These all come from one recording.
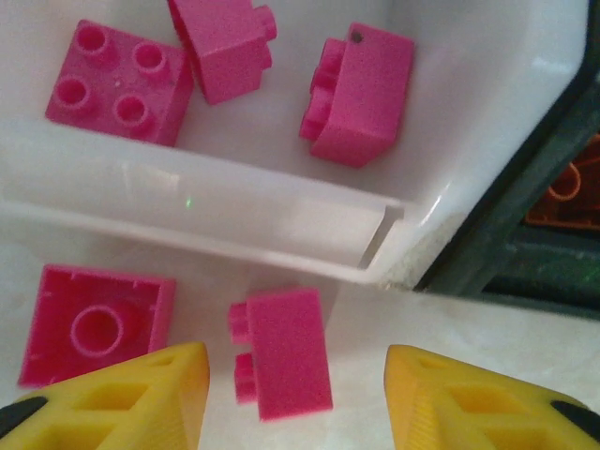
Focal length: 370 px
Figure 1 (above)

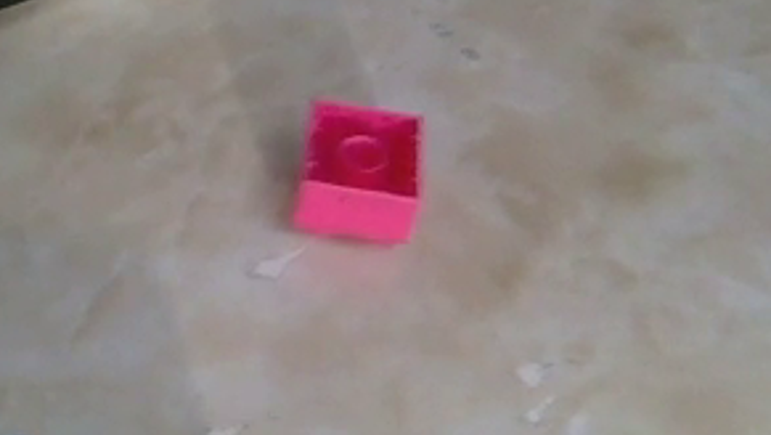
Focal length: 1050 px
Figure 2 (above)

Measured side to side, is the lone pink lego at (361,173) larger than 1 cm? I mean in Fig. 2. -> yes
